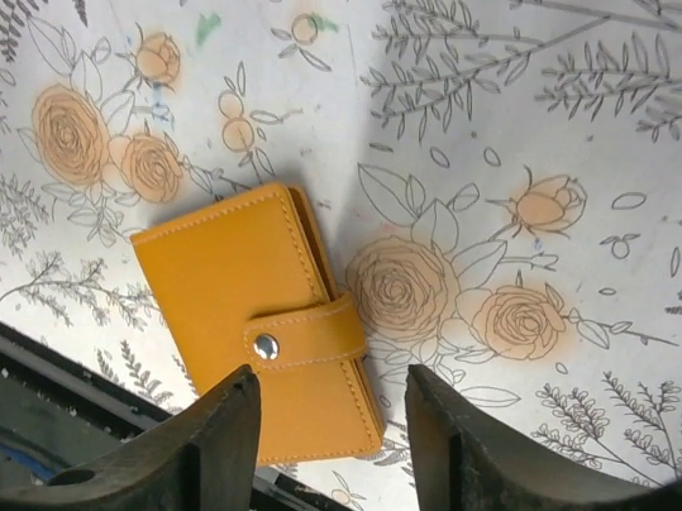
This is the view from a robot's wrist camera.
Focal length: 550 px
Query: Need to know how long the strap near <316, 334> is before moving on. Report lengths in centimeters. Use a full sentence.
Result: The longest side of the strap near <316, 334> is approximately 4.3 cm.
